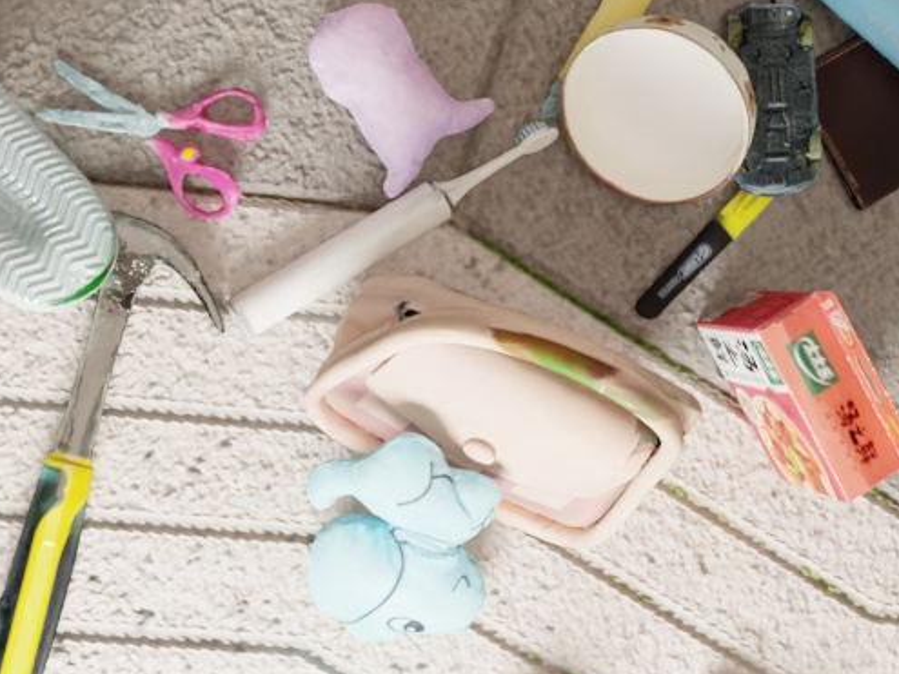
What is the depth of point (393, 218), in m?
0.962
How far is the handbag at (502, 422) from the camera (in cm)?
87.7
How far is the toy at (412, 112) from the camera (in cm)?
97.0
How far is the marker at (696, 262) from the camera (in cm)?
100.9
